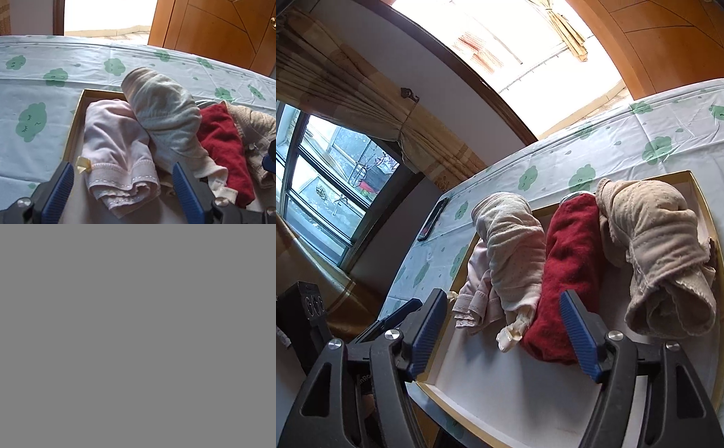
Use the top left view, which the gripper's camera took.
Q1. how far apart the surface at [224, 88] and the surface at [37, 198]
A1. ~404 mm.

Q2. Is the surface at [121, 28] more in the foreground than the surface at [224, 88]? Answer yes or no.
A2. No.

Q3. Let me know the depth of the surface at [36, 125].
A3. ~213 mm.

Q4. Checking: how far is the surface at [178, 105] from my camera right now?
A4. ~182 mm.

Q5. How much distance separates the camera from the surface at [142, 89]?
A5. ~195 mm.

